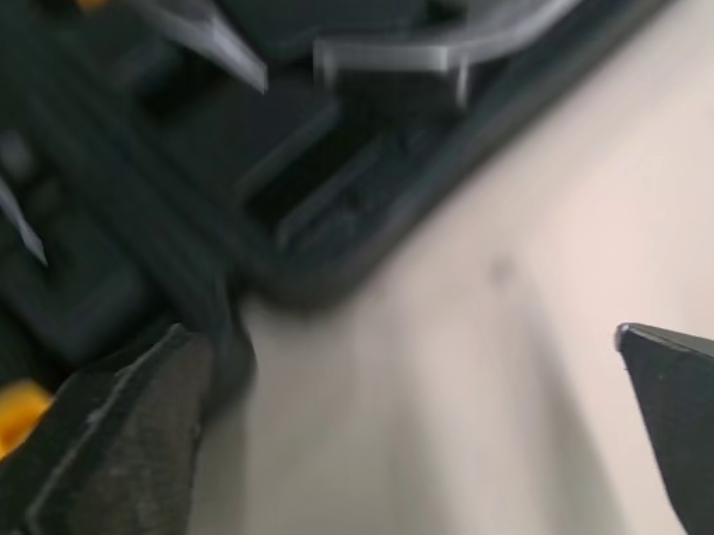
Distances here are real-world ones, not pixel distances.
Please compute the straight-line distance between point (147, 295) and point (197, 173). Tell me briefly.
Just about 1.3 inches.
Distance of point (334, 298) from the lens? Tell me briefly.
Somewhere near 5.2 inches.
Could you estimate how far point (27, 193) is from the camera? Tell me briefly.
That's 6.0 inches.
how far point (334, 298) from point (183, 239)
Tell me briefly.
That's roughly 1.5 inches.
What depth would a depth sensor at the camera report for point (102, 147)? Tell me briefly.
Point (102, 147) sits about 5.8 inches away.
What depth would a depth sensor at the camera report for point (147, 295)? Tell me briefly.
Point (147, 295) sits about 5.2 inches away.
